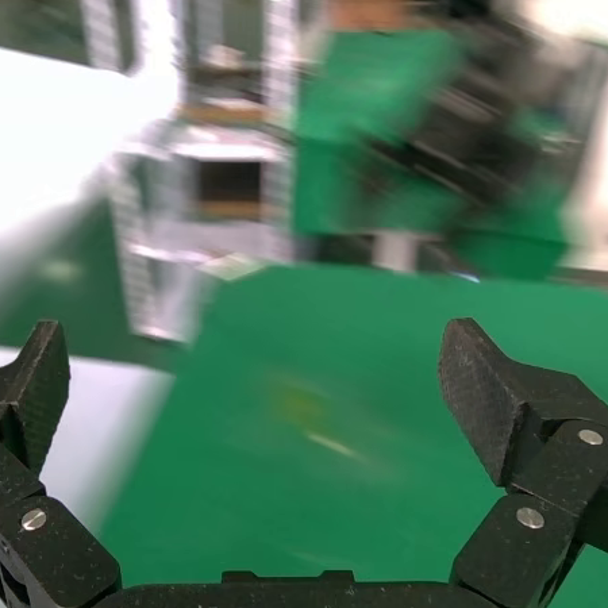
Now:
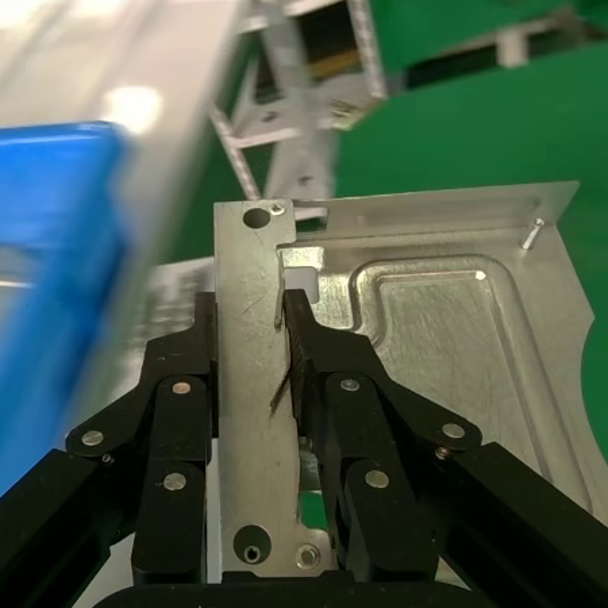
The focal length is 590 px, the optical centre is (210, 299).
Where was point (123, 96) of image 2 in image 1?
out of view
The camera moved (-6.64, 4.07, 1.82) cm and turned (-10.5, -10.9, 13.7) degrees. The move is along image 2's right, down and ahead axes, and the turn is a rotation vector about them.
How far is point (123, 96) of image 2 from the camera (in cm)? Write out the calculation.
Match in image 1: out of view, so can't triangulate
Depth by eye ≈ 46.4 cm
